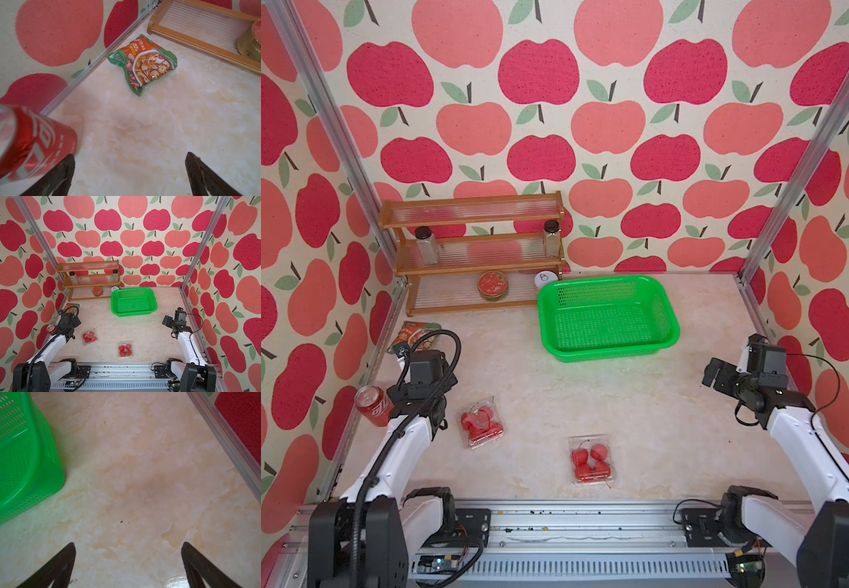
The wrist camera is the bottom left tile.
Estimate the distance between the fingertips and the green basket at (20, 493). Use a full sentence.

Measured from the fingertips, the green basket at (20, 493) is 0.153 meters away.

